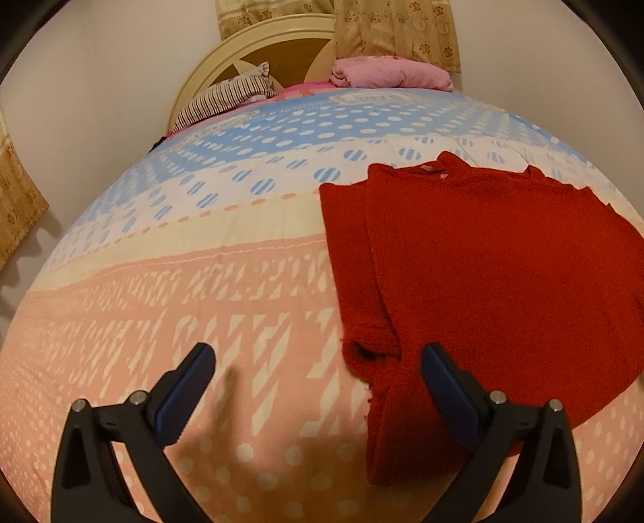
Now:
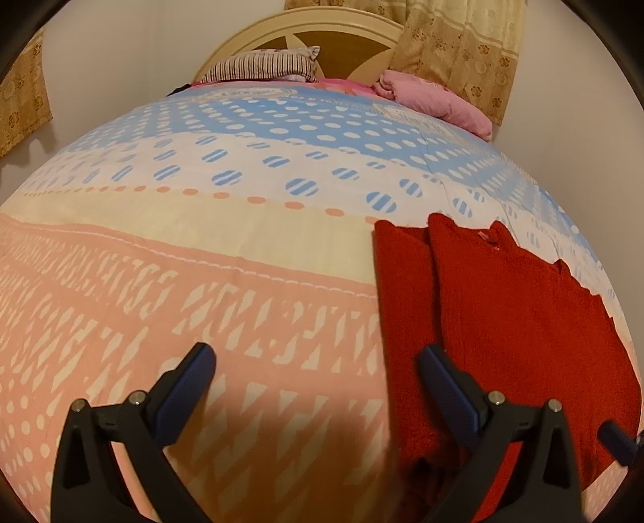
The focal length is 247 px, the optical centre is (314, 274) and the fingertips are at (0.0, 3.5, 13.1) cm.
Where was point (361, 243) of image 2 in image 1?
[310, 210]
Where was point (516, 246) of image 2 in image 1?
[468, 167]
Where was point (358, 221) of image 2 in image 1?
[307, 195]
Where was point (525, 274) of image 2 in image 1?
[482, 188]
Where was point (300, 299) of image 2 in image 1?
[265, 259]
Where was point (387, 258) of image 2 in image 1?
[326, 212]
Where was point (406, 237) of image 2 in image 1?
[346, 191]
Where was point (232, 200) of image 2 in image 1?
[213, 214]
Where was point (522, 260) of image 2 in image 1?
[477, 178]
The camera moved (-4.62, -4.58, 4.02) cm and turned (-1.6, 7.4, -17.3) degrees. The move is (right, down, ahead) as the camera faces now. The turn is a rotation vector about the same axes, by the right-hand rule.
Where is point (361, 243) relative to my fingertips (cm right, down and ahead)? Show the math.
Match in image 1: (310, 210)
Lens distortion: small
With the camera's turn undone = (310, 210) rotated by (1.6, -7.4, 17.3) degrees = (299, 199)
Disparity in x = 299 - 361 = -62 px
Pixels from centre = 299 - 314 = -15 px
Depth = (focal length * move right - pixels from centre * move ahead) / disparity = (247 * (-4.62) - (-15) * 4.02) / (-62) = (-1141.14 - (-60.3)) / (-62) = -1080.84 / (-62) = 17.4 cm
Right of the camera = (x - centre x) * depth / focal length = (361 - 314) * 17.4 / 247 = 3.3 cm
Down from the camera = (y - centre y) * depth / focal length = (243 - 274) * 17.4 / 247 = -2.2 cm
From the fingertips = (right, down, depth) - fingertips = (3.3, -2.2, 17.4) - (0.0, 3.5, 13.1) = (3.3, -5.7, 4.3) cm
Between the fingers? no
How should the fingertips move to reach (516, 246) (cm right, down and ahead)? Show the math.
Match in image 1: (468, 167)
Lens distortion: too large to triangulate
Estimated depth ~ 19.8 cm
Right of the camera ~ 21.8 cm
Down from the camera ~ -3.1 cm
From the fingertips = (right, down, depth) - fingertips = (21.8, -3.1, 19.8) - (0.0, 3.5, 13.1) = (21.8, -6.6, 6.7) cm
Between the fingers? no
